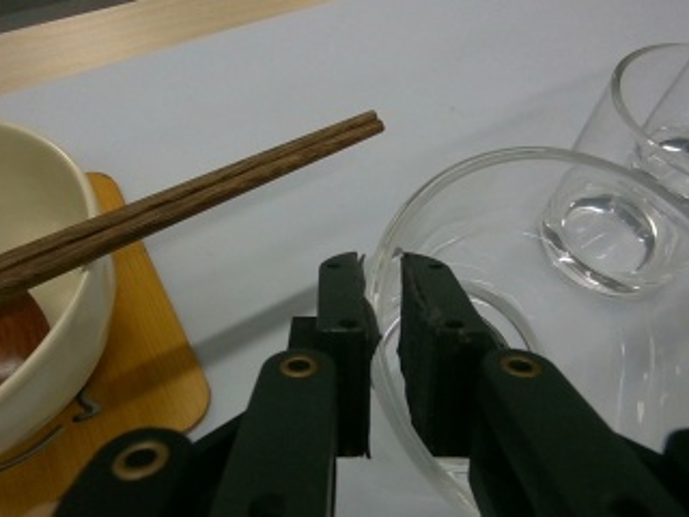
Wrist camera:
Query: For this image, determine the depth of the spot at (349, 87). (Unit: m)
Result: About 0.285 m.
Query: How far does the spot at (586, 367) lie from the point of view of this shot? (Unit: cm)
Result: 17.6 cm from the camera.
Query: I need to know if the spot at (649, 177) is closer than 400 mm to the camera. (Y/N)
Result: Y
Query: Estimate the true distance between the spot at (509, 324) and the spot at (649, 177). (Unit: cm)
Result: My estimate is 7.0 cm.
